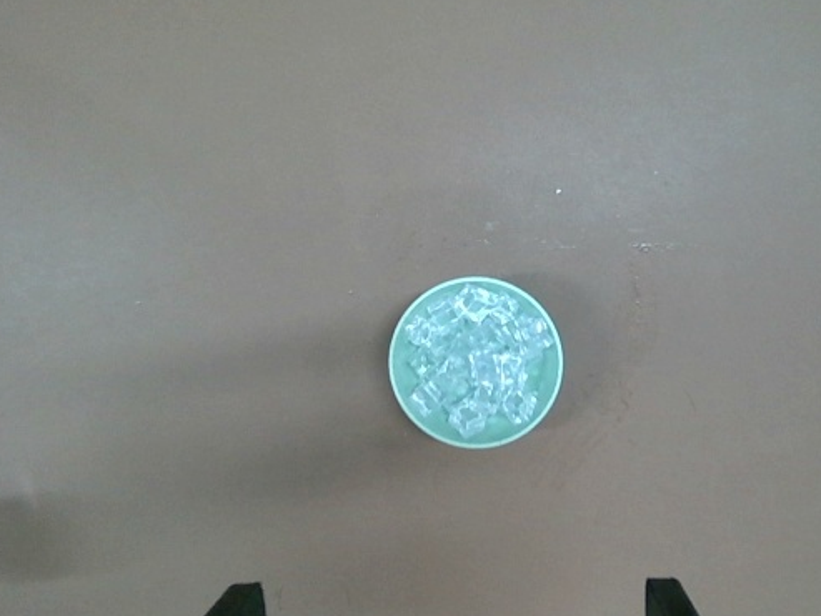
how wide is the ice near (477,367), more than 7 cm? -> Yep
please estimate depth for the ice near (477,367)
Report lengths in centimeters. Tell me briefly. -> 51.1 cm or so.
